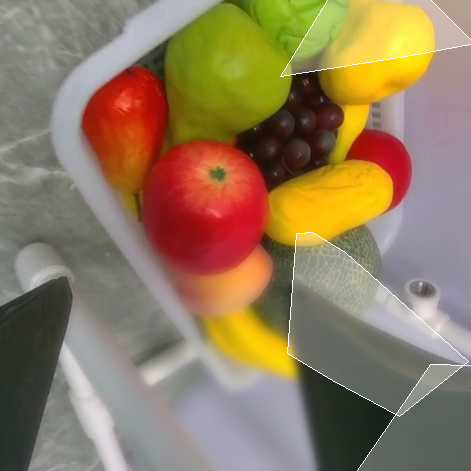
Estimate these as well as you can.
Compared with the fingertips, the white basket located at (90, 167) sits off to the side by 4.7 centimetres left.
